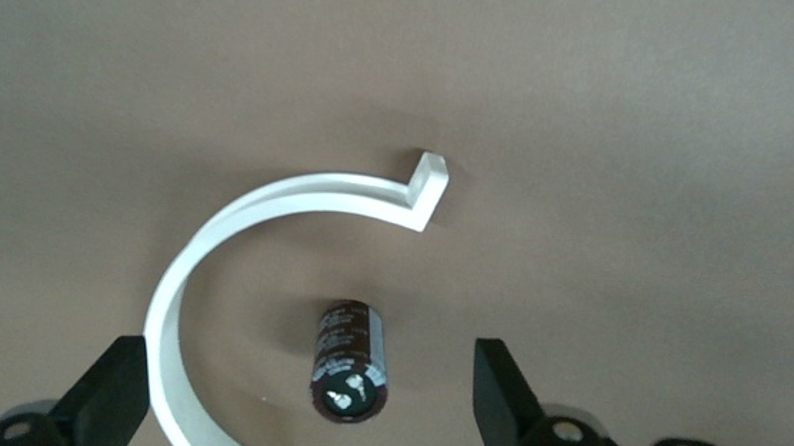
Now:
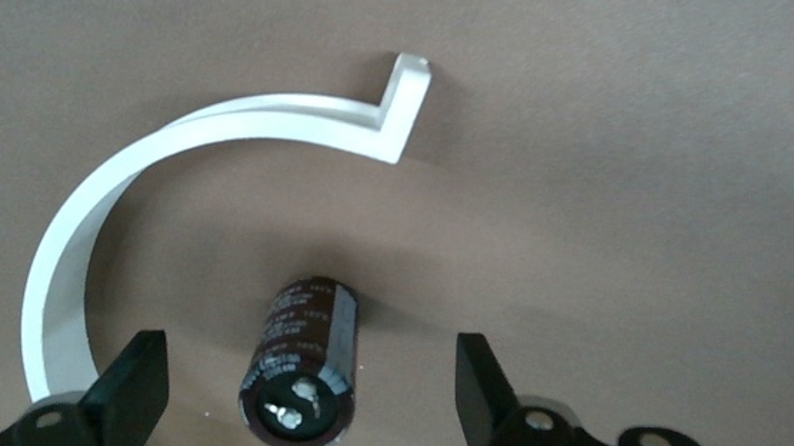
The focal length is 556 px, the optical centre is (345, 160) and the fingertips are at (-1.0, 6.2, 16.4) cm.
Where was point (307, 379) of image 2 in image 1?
[357, 375]
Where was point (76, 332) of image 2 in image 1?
[174, 338]
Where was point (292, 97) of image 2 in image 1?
[337, 176]
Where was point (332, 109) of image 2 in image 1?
[370, 186]
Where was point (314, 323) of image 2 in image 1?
[359, 337]
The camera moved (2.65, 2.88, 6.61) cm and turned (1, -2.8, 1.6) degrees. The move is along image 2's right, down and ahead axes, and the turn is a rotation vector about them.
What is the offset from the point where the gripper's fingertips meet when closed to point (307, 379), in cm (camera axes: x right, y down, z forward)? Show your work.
In image 1: (357, 375)
Lens distortion: small
With the camera's turn undone = (357, 375) rotated by (-1, 2.8, -1.6) degrees = (391, 386)
Parallax in x = 391 - 307 = 84 px
Pixels from centre = 391 - 345 = 46 px
Depth = (focal length * move right - pixels from centre * move ahead) / parallax = (556 * 2.65 - 46 * 6.61) / 84 = (1473.4 - 304.06) / 84 = 1169.34 / 84 = 13.9 cm
Right of the camera = (x - centre x) * depth / focal length = (307 - 345) * 13.9 / 556 = -1.0 cm
Down from the camera = (y - centre y) * depth / focal length = (379 - 160) * 13.9 / 556 = 5.5 cm
From the fingertips = (right, down, depth) - fingertips = (-1.0, 5.5, 13.9) - (-1.0, 6.2, 16.4) = (0.0, -0.7, -2.5) cm
Between the fingers? yes
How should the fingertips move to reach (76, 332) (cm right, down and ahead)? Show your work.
In image 1: (174, 338)
Lens distortion: small
With the camera's turn undone = (174, 338) rotated by (-1, 2.8, -1.6) degrees = (208, 351)
Parallax in x = 208 - 76 = 132 px
Pixels from centre = 208 - 345 = -137 px
Depth = (focal length * move right - pixels from centre * move ahead) / parallax = (556 * 2.65 - (-137) * 6.61) / 132 = (1473.4 - (-905.57)) / 132 = 2378.97 / 132 = 18.0 cm
Right of the camera = (x - centre x) * depth / focal length = (76 - 345) * 18.0 / 556 = -8.7 cm
Down from the camera = (y - centre y) * depth / focal length = (332 - 160) * 18.0 / 556 = 5.6 cm
From the fingertips = (right, down, depth) - fingertips = (-8.7, 5.6, 18.0) - (-1.0, 6.2, 16.4) = (-7.7, -0.6, 1.6) cm
Between the fingers? no
